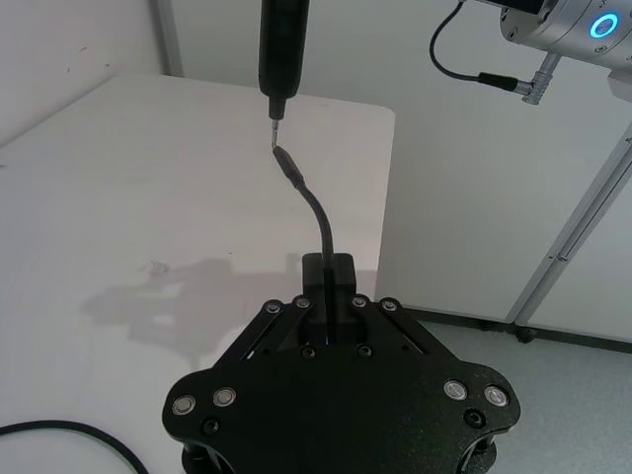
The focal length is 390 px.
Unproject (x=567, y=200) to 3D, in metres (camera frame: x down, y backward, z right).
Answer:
(-0.097, -0.927, 0.602)

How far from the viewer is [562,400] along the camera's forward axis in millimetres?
1180

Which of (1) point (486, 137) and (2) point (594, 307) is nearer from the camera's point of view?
(1) point (486, 137)

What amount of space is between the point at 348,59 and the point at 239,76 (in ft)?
0.75

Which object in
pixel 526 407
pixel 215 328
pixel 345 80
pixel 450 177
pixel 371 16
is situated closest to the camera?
pixel 215 328

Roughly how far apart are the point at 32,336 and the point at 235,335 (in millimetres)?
157

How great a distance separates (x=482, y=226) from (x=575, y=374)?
2.156ft

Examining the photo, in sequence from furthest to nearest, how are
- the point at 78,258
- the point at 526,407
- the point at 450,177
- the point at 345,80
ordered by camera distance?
the point at 526,407 → the point at 450,177 → the point at 345,80 → the point at 78,258

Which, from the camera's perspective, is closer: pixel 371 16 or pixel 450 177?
pixel 371 16

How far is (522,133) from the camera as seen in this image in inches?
32.54

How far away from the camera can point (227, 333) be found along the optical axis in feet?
1.05

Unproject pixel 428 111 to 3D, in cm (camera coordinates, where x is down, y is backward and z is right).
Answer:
(-27.6, -82.3, 23.6)

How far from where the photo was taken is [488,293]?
3.956 ft

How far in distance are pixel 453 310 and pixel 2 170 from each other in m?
1.21

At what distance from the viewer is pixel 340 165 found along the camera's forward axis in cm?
51.7

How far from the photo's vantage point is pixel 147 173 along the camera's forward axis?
18.50 inches

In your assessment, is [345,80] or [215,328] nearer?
[215,328]

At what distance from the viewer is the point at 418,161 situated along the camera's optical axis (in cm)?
91.1

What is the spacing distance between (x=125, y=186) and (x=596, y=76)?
0.84m

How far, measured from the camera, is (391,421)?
0.309ft

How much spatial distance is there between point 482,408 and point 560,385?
4.582 ft

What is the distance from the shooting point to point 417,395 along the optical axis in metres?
0.10

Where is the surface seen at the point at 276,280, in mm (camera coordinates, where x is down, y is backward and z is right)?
(37, -364, -38)
